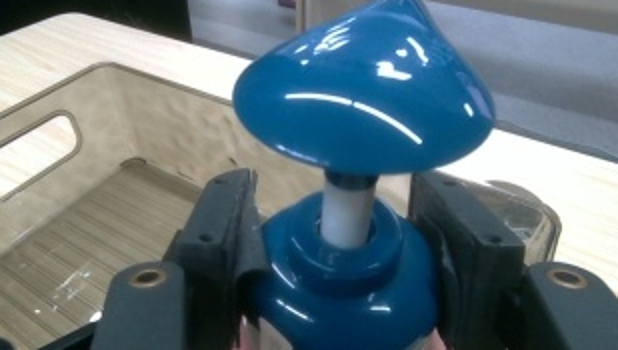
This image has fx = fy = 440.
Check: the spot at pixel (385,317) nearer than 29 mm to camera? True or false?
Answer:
False.
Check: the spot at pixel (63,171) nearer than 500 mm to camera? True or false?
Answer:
True.
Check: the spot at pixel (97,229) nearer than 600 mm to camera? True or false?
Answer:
True.
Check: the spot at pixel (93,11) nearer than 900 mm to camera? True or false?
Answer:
False.
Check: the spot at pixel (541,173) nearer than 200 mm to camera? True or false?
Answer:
False.
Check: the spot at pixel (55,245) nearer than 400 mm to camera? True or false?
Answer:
True.
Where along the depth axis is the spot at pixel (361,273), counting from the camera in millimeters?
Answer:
It's about 70 mm away.
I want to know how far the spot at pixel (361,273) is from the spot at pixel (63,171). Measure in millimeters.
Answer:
Somewhere around 251 mm.
